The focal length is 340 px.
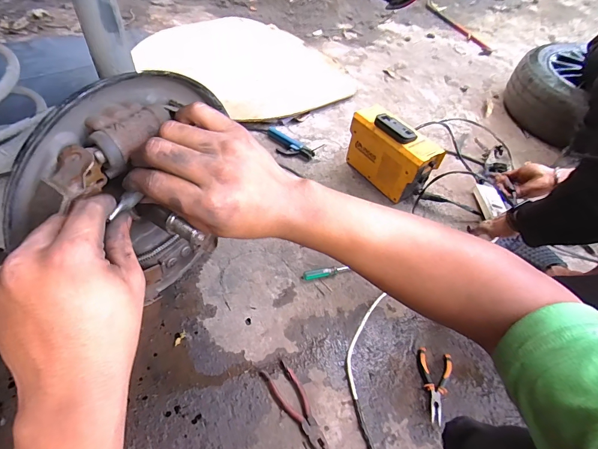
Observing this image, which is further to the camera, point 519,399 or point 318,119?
point 318,119

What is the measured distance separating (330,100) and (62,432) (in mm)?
1384

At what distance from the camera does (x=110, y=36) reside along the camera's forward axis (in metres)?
0.321

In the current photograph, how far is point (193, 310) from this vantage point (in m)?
0.779

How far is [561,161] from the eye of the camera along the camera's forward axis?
1.187 metres

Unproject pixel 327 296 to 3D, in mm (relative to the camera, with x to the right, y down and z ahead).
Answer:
(70, 180, 842)

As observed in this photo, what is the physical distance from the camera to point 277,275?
863 millimetres

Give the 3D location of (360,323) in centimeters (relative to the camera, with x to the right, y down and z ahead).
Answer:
(14.5, 23.4, 79.2)

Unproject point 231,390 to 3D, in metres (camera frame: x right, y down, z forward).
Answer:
(-0.138, 0.338, 0.668)

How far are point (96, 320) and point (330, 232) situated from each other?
17.8cm

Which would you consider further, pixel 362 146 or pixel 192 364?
pixel 362 146

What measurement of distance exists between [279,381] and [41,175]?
59.9 cm

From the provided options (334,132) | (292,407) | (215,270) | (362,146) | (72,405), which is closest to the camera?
(72,405)

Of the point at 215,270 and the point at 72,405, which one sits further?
the point at 215,270

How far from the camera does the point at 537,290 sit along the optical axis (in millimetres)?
268

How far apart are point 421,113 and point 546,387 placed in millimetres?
1378

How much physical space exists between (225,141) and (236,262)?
26.06 inches

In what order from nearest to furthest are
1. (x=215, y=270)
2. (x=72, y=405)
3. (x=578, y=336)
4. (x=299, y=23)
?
(x=72, y=405)
(x=578, y=336)
(x=215, y=270)
(x=299, y=23)

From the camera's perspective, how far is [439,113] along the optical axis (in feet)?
4.688

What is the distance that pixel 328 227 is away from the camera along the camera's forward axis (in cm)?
28.4

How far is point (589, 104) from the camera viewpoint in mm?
1104

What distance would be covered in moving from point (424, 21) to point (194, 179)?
2341 mm

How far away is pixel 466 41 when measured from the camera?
6.249 feet
